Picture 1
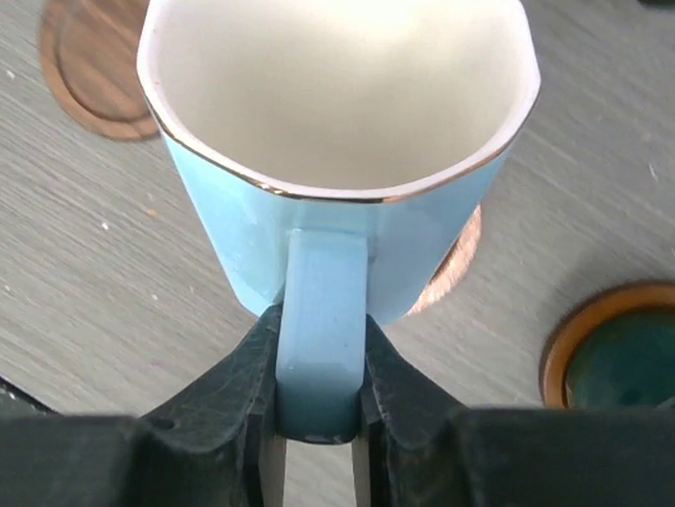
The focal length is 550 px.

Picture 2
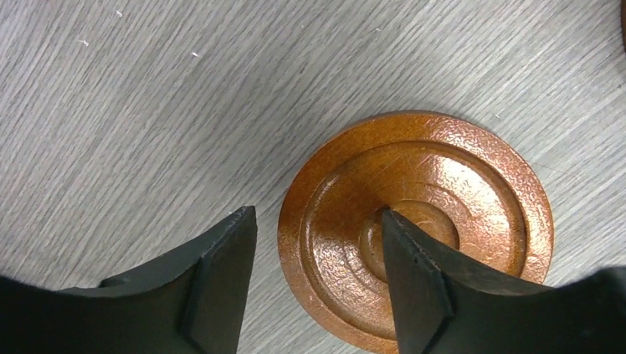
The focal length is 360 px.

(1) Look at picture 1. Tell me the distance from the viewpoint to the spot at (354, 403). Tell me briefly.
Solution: It's about 4.1 inches away.
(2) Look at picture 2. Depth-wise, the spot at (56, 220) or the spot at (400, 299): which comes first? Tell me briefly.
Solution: The spot at (400, 299) sits closer.
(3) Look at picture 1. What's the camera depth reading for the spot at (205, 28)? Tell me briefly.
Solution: Roughly 4.6 inches from the viewpoint.
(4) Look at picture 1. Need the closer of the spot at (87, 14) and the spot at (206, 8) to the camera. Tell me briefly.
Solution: Pretty sure it's the spot at (206, 8).
